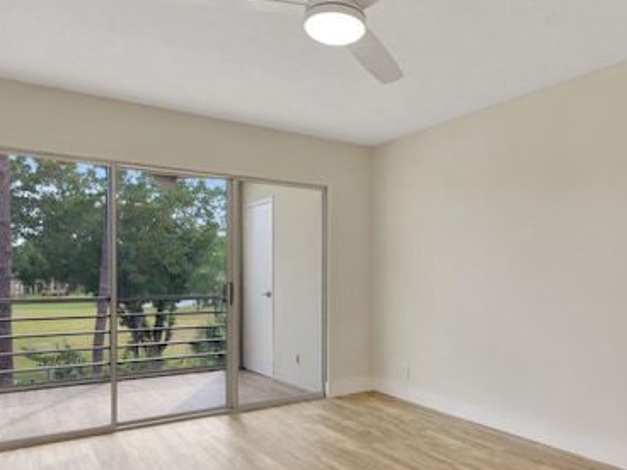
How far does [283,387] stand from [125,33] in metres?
3.36

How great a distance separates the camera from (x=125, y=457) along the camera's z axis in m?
3.40

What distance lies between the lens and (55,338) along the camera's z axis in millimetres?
4031

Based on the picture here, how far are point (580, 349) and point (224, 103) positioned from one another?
320 cm

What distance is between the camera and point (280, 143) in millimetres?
4800

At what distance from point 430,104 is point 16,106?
116 inches

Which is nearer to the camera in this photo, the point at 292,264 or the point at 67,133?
the point at 67,133

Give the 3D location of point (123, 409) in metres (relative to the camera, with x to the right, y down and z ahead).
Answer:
(-1.54, 1.46, 4.25)

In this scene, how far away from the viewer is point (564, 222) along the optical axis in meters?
3.28

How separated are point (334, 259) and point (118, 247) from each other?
1919 mm

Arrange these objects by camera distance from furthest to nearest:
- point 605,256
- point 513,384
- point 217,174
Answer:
point 217,174, point 513,384, point 605,256

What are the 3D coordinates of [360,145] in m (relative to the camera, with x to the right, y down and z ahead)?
(0.51, -0.91, 5.24)

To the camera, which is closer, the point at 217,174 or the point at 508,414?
the point at 508,414

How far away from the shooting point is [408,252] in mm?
4732

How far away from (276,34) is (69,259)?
7.71 ft

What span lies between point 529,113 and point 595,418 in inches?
87.6

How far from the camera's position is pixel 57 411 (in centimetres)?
413

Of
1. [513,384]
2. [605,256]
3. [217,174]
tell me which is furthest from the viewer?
[217,174]

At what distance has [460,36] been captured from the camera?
279 cm

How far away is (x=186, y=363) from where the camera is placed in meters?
4.50

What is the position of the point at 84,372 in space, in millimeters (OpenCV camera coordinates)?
(-1756, 1088, 4080)

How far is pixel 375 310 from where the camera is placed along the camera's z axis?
200 inches
